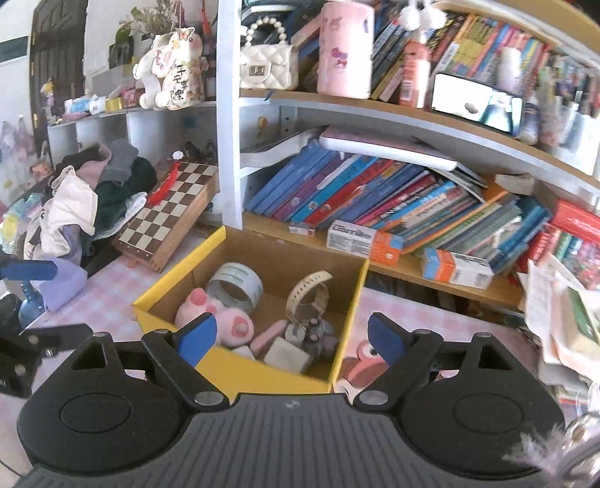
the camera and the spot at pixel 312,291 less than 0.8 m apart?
yep
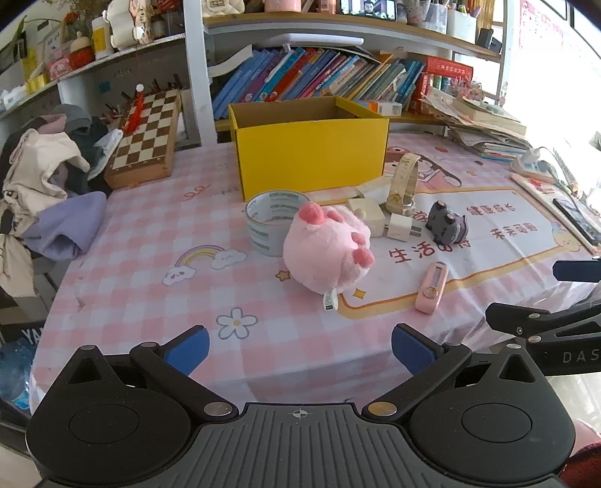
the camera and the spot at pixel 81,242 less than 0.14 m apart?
nope
